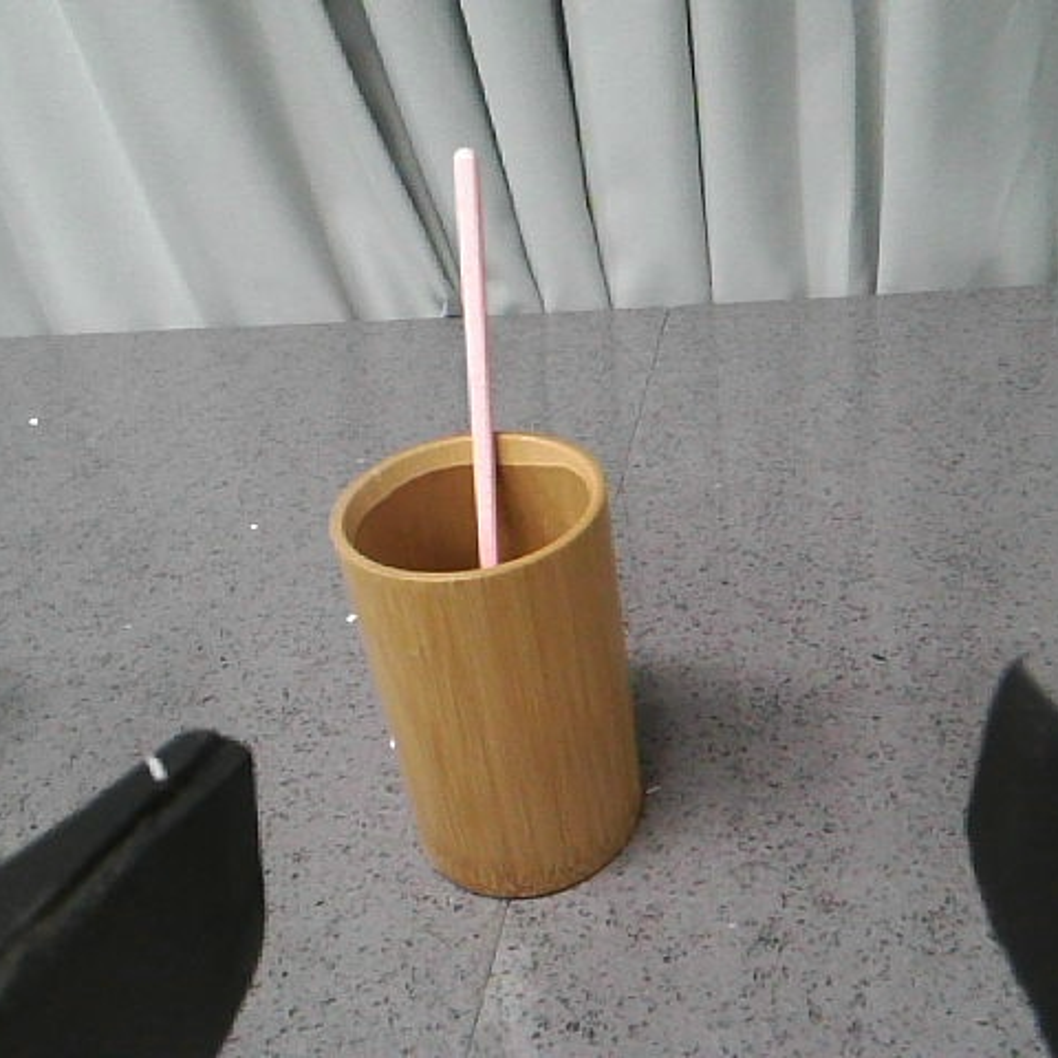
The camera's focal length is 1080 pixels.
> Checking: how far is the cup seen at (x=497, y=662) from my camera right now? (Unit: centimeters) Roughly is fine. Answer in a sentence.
From the viewpoint of this photo, the cup seen at (x=497, y=662) is 30 cm away.
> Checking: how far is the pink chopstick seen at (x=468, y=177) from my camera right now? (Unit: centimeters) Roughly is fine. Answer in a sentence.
From the viewpoint of this photo, the pink chopstick seen at (x=468, y=177) is 34 cm away.
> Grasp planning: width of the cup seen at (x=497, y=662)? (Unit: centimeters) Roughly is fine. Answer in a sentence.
The breadth of the cup seen at (x=497, y=662) is about 8 cm.
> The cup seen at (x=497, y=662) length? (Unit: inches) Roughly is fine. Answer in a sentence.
Tip to tip, the cup seen at (x=497, y=662) measures about 6 in.
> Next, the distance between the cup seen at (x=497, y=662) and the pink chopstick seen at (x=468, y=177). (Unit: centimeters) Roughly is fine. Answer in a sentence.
The segment joining the cup seen at (x=497, y=662) and the pink chopstick seen at (x=468, y=177) has a length of 15 cm.
